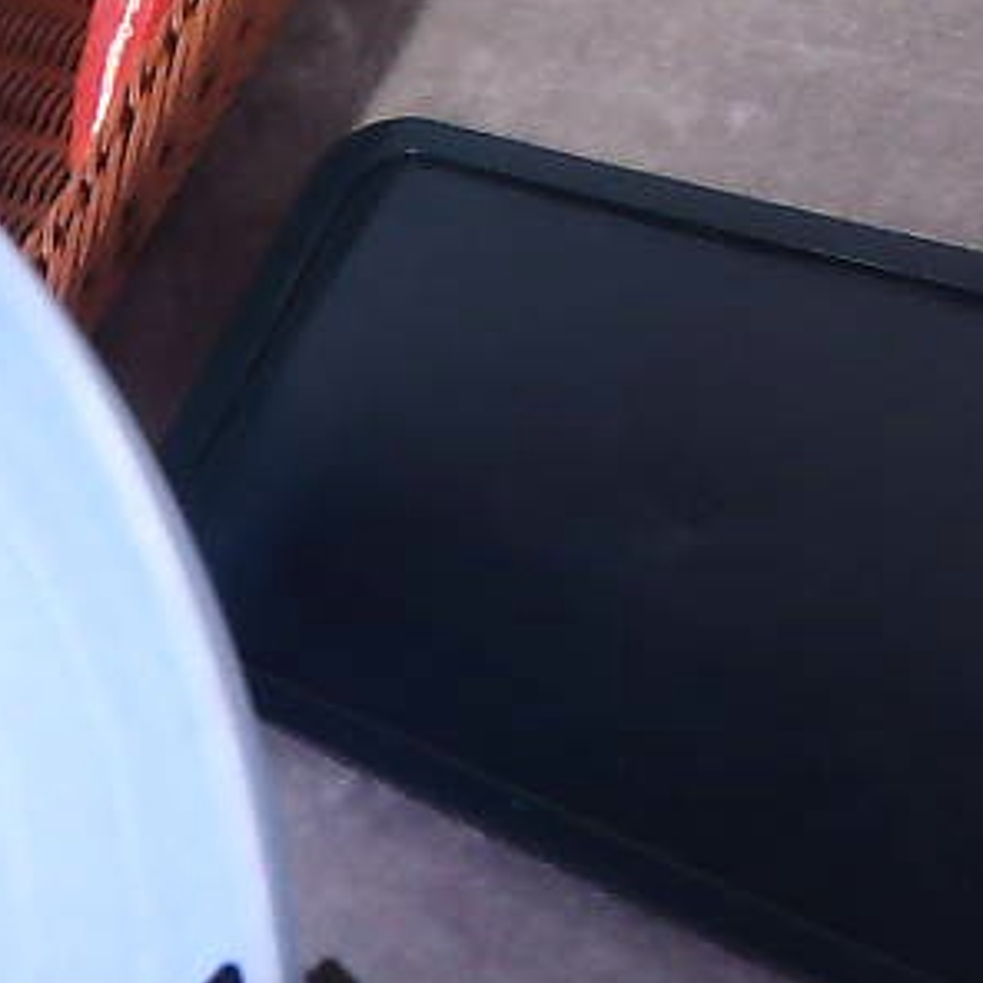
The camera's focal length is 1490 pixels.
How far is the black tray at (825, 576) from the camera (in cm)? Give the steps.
Physical size ≈ 16.6 cm
Edges: (677, 913), (843, 225)
Apparent size = sqrt((843 - 677)^2 + (913 - 225)^2) = 708 px
Depth = focal length * physical size / apparent size = 1490 * 16.6 / 708 = 34.9 cm
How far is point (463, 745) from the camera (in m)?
0.342
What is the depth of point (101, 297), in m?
0.396
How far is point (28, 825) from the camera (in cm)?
15.4
